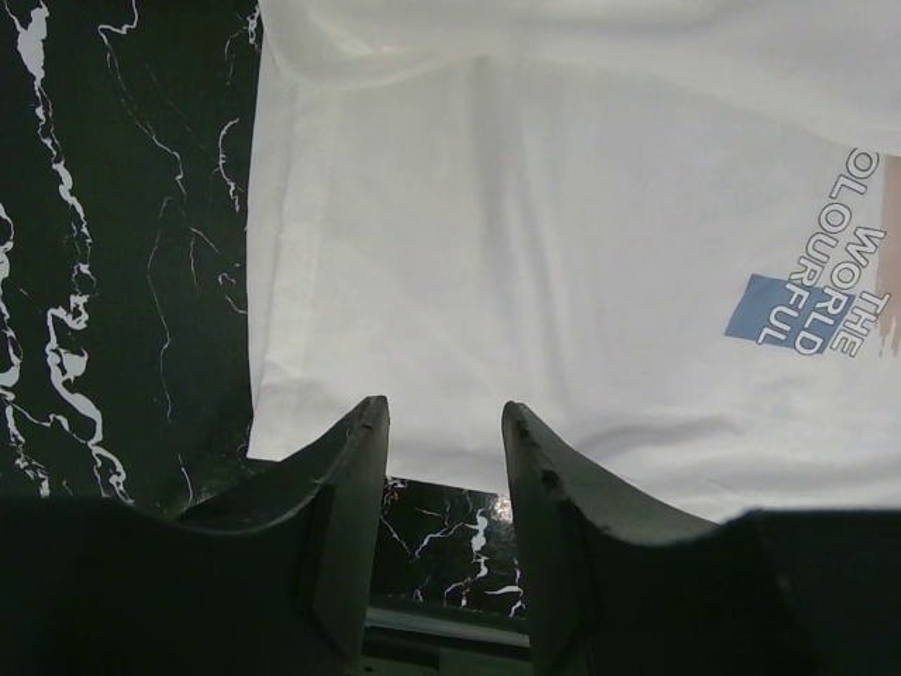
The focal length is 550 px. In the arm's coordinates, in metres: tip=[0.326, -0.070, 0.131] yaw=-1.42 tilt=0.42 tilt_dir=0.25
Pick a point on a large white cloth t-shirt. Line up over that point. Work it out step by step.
Large white cloth t-shirt: pixel (639, 257)
Where the gripper would land: (461, 274)
Error right in the image ≈ 0.080 m
Error up in the image ≈ 0.010 m
Image right, in the arm's axes = (cos(yaw), sin(yaw)) = (cos(-1.42), sin(-1.42)) = (0.150, -0.989)
Image up, in the arm's axes = (-sin(yaw), cos(yaw)) = (0.989, 0.150)
Move = error right · image right + error up · image up = 0.080 · (0.150, -0.989) + 0.010 · (0.989, 0.150) = (0.022, -0.078) m
New position = tip + move = (0.326, -0.070) + (0.022, -0.078) = (0.348, -0.148) m
Distance to move = √(0.022² + (-0.078)²) = 0.081 m
Lined up before moving (within 0.02 m)? 0.081 ≥ 0.02, so no
